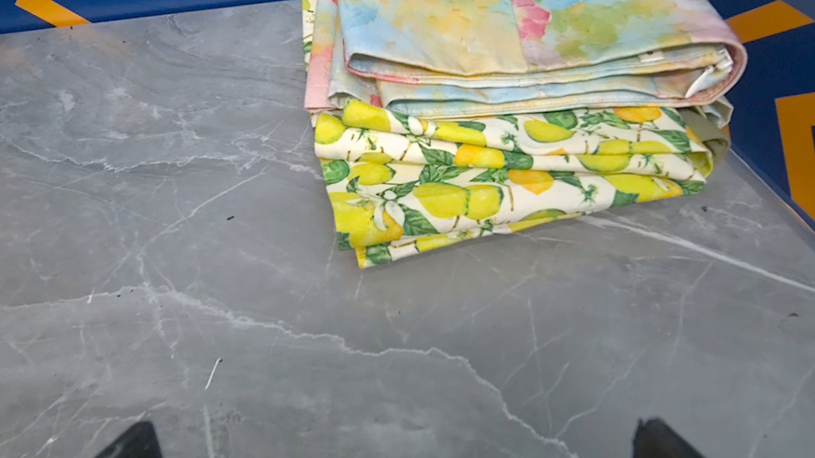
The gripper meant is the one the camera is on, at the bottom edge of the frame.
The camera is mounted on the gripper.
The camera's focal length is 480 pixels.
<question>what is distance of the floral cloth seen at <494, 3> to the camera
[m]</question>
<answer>0.263 meters</answer>
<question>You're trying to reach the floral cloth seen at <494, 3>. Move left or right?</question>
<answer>right</answer>
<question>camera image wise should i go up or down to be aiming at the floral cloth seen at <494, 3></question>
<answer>up</answer>
